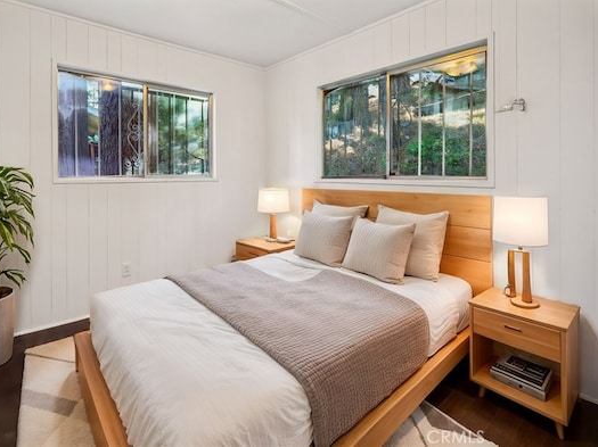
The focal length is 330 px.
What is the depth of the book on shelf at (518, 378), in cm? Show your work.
Endpoints: (495, 361), (550, 386)
True size ≈ 34.2 cm
Apparent size = √((550 - 495)² + (386 - 361)²) = 60 px
Distance from the camera = focal length × true size / apparent size = 330 × 34.2 / 60 = 188.1 cm
